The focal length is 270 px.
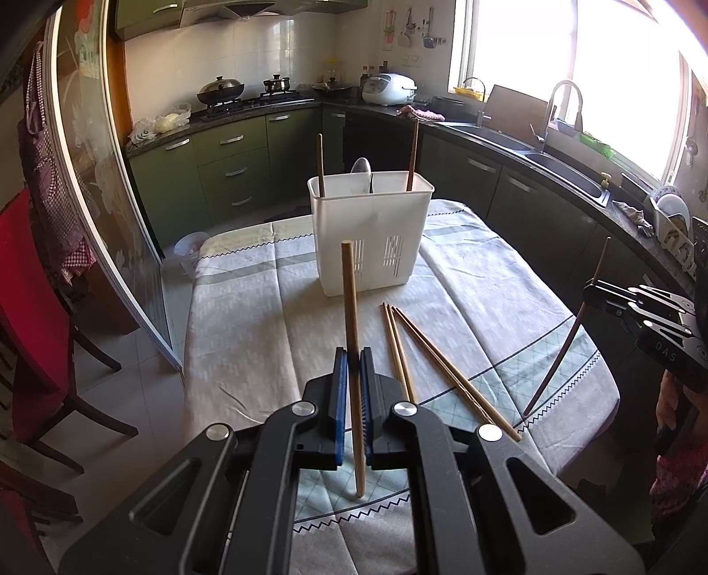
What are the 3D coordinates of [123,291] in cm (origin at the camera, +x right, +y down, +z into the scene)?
(-74.3, 0.6, 65.5)

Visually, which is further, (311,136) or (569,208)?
(311,136)

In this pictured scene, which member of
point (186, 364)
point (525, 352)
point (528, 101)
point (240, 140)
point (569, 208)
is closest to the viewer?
point (186, 364)

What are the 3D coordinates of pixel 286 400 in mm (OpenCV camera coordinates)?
(-72, 124, 280)

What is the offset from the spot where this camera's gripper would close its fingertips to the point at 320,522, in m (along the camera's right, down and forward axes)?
(-0.030, 0.186, 0.057)

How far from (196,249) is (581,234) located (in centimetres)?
185.6

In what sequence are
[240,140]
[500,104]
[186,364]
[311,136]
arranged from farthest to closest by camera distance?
[311,136] > [240,140] > [500,104] > [186,364]

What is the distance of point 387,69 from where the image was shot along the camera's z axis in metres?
1.462

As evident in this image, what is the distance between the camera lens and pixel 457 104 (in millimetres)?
1205

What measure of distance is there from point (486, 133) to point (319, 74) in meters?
1.572

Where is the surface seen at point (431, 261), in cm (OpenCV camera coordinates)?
(13.7, -4.9, 45.0)

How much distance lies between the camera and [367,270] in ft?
1.213

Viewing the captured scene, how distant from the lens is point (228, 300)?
0.381 meters

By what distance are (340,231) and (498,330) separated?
0.862 ft

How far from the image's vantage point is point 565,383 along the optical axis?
11.21 inches

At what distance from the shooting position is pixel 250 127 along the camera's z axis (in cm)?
136.4

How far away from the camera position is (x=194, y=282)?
0.403 metres

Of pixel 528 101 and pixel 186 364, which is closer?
pixel 186 364

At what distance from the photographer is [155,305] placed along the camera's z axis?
1040 mm

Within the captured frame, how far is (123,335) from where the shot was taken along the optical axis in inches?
43.26

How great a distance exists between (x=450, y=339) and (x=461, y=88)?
65.38 inches

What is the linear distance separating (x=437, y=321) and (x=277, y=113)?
5.416ft

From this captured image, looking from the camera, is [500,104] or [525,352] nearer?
[525,352]

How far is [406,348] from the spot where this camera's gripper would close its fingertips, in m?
0.219

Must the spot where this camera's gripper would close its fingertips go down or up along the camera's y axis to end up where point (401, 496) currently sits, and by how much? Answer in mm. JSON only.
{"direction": "down", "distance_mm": 168}

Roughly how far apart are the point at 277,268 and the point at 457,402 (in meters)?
0.332

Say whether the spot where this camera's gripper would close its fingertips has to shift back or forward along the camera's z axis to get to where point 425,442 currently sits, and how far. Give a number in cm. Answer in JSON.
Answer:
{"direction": "back", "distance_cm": 6.6}
